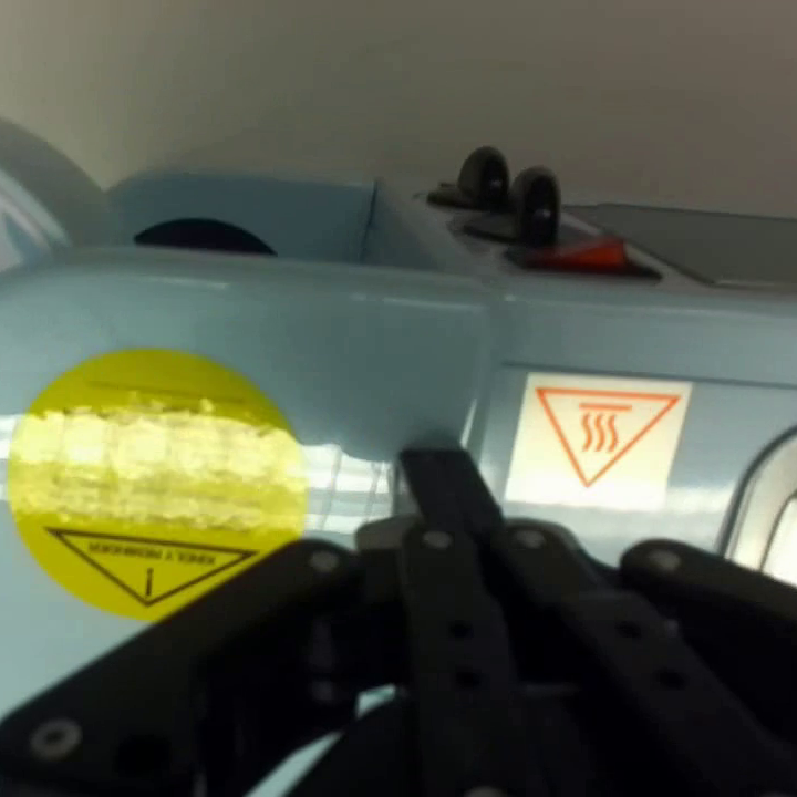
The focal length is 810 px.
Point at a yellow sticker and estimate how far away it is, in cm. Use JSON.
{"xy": [156, 475], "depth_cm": 17.3}
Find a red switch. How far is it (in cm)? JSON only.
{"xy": [600, 257], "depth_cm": 17.8}
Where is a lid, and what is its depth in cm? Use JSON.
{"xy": [189, 303], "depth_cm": 15.9}
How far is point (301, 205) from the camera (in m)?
0.31
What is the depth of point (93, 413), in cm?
16.7
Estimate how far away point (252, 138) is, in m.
0.34
